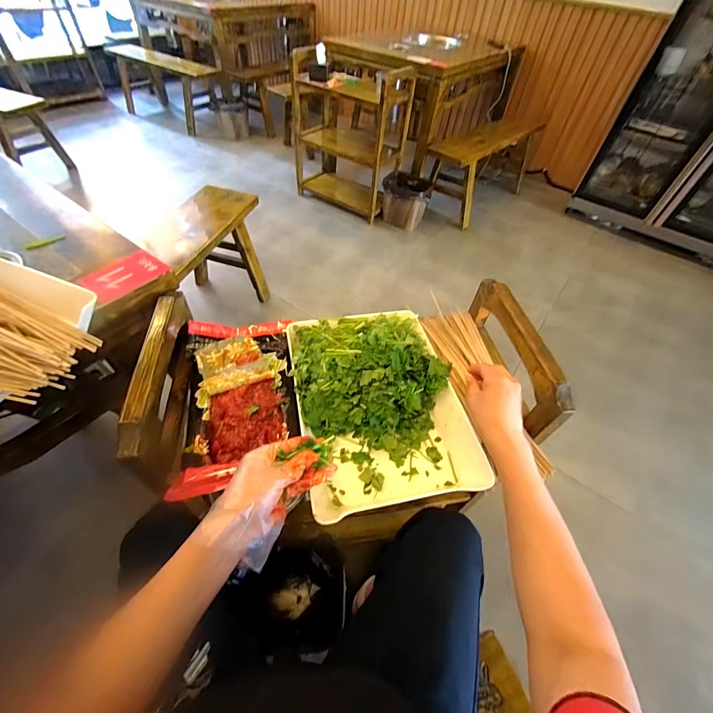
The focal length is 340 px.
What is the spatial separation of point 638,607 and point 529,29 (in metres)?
2.847

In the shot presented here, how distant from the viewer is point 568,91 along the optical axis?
2.061 m

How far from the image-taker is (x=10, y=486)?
3.774ft

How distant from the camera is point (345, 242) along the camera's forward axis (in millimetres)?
1921

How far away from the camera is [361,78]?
180.0 centimetres

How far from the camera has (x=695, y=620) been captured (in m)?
0.828

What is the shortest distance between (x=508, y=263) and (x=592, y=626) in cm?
166.5

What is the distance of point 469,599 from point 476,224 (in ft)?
6.276

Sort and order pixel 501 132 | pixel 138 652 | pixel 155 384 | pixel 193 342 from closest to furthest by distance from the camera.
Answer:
pixel 138 652 → pixel 155 384 → pixel 193 342 → pixel 501 132

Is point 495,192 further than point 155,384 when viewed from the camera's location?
Yes

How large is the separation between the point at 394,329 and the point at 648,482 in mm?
1010

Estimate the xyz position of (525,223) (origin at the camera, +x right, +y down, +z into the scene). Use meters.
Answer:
(0.953, -0.748, 1.921)

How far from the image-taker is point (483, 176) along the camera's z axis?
2.341m

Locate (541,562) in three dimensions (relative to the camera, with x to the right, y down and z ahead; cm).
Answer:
(18.3, 20.3, 33.6)

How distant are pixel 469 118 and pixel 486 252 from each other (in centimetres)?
127.1

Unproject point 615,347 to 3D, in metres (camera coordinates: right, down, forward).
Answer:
(0.996, -0.034, 1.313)

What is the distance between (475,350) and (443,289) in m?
1.059

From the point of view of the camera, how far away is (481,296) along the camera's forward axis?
2.112 ft

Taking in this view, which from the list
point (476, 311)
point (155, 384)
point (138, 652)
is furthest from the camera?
point (476, 311)

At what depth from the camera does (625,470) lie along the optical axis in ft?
3.459

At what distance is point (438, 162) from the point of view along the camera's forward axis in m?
1.900

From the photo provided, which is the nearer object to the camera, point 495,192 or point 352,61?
point 352,61

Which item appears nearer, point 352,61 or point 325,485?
point 325,485
